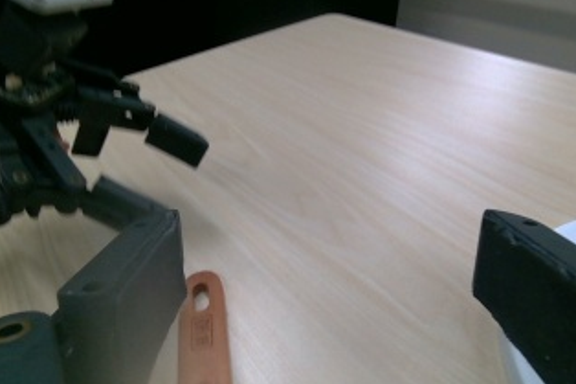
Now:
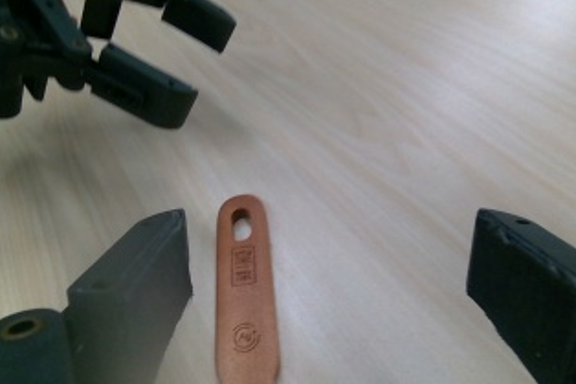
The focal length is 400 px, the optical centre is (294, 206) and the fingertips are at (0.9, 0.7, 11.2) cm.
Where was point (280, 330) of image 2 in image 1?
out of view
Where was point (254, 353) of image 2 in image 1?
out of view
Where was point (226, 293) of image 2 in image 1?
[187, 357]
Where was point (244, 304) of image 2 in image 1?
[203, 365]
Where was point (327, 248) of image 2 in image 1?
[275, 313]
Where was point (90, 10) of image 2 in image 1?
[82, 136]
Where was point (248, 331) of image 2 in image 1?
out of view
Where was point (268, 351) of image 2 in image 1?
out of view
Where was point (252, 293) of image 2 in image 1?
[209, 355]
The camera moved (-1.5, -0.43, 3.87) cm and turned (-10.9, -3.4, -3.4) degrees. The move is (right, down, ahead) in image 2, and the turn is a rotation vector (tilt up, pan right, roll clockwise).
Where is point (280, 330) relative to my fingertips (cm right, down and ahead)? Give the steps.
Same point in image 1: out of view, so can't triangulate
Depth by eye ≈ 16.8 cm
Right of the camera = (x - centre x) * depth / focal length = (280 - 294) * 16.8 / 400 = -0.6 cm
Down from the camera = (y - centre y) * depth / focal length = (330 - 206) * 16.8 / 400 = 5.2 cm
Offset = (right, down, depth) - fingertips = (-0.6, 5.2, 16.8) - (0.9, 0.7, 11.2) = (-1.5, 4.5, 5.6) cm
Between the fingers? no
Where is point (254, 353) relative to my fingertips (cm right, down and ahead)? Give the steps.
Same point in image 1: out of view, so can't triangulate
Depth by eye ≈ 15.5 cm
Right of the camera = (x - centre x) * depth / focal length = (254 - 294) * 15.5 / 400 = -1.6 cm
Down from the camera = (y - centre y) * depth / focal length = (353 - 206) * 15.5 / 400 = 5.7 cm
Offset = (right, down, depth) - fingertips = (-1.6, 5.7, 15.5) - (0.9, 0.7, 11.2) = (-2.5, 5.0, 4.3) cm
Between the fingers? no
